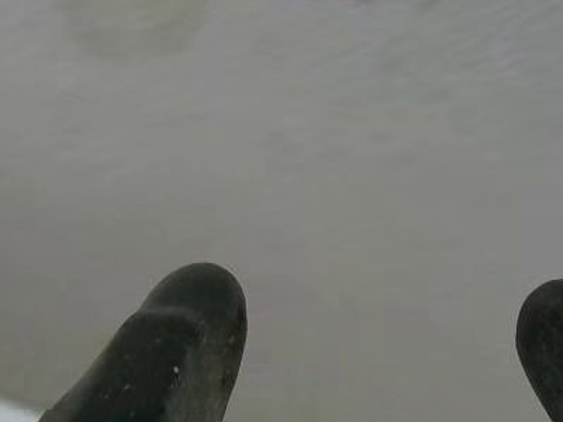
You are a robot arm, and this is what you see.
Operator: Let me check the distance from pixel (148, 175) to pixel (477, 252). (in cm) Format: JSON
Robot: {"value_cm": 17.2}
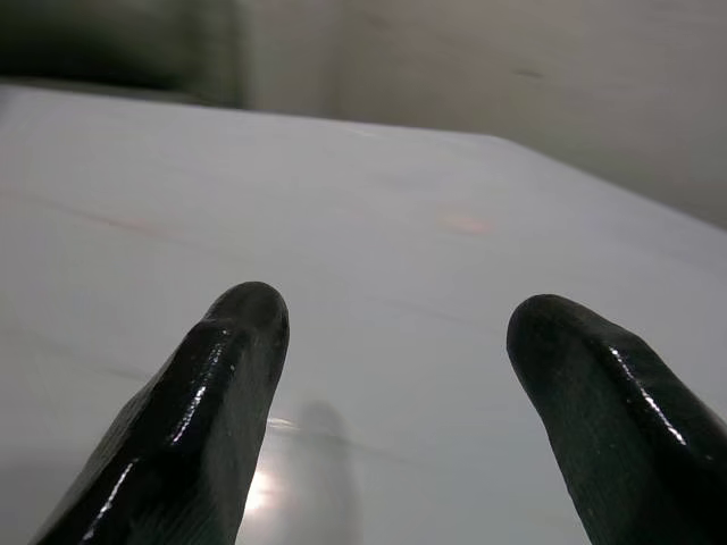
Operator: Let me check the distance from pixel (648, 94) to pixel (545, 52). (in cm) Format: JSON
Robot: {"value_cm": 23.1}
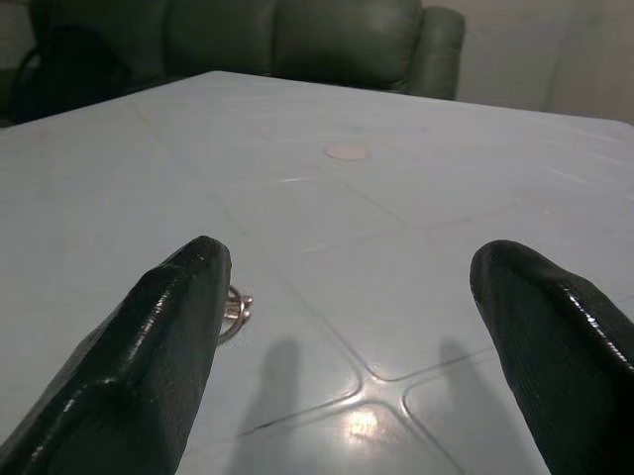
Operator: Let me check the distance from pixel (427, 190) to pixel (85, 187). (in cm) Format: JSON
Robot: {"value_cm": 30.8}
